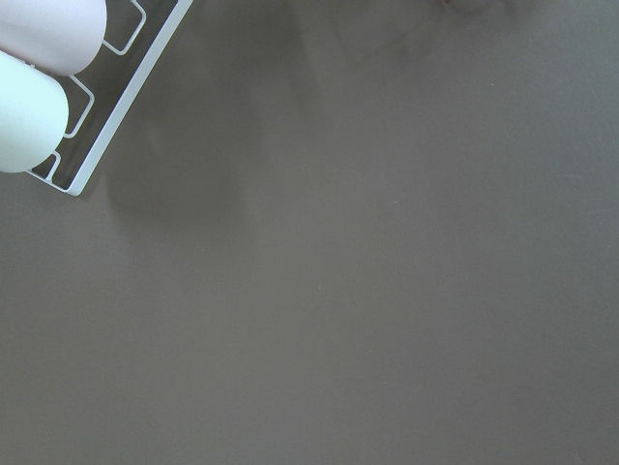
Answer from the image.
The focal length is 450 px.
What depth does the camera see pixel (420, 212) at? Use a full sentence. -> The camera's distance to pixel (420, 212) comes out to 0.335 m.
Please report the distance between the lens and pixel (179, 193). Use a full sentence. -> From the lens, pixel (179, 193) is about 0.373 m away.
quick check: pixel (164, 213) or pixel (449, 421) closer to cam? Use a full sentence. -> In the comparison between pixel (164, 213) and pixel (449, 421), the closer to the camera is pixel (449, 421).
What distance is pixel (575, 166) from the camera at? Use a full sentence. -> Pixel (575, 166) lies at roughly 0.322 m from the camera.
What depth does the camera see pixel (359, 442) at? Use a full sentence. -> Pixel (359, 442) lies at roughly 0.313 m from the camera.
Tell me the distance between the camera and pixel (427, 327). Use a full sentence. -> The picture puts pixel (427, 327) at a depth of 0.319 m.
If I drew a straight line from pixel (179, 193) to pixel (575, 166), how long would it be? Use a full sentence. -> Pixel (179, 193) and pixel (575, 166) sit about 0.304 m from each other.
